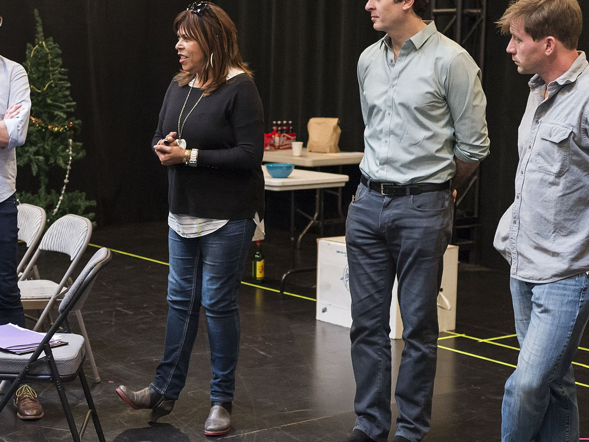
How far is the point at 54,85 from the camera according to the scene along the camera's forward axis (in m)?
8.86

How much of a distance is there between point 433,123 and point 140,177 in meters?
7.20

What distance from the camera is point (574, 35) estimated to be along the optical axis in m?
3.45

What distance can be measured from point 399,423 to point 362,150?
5.77 metres

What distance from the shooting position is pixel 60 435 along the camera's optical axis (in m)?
4.31

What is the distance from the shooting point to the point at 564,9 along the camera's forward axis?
3.44 meters

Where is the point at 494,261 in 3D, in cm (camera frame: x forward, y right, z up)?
(873, 152, -31)

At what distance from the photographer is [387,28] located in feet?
13.2

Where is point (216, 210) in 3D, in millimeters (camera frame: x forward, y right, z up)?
(4098, -287, 38)

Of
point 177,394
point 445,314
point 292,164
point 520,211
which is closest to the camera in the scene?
point 520,211

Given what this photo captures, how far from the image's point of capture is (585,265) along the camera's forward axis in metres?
3.43

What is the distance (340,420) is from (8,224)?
1585 mm

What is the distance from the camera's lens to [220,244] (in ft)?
13.5

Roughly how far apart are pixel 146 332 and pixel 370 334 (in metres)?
2.23

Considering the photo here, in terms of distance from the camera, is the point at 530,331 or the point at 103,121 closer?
the point at 530,331

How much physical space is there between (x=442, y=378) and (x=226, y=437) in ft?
4.60

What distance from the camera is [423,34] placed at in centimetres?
401

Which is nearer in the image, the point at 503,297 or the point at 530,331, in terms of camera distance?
the point at 530,331

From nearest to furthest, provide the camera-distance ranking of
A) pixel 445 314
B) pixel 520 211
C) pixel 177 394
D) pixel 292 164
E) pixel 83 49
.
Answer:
1. pixel 520 211
2. pixel 177 394
3. pixel 445 314
4. pixel 292 164
5. pixel 83 49

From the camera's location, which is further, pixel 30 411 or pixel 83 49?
pixel 83 49

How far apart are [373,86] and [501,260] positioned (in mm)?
4759

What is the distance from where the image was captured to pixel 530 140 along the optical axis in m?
3.53

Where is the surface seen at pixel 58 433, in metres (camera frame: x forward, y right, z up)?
(4.33, -0.93, -0.84)
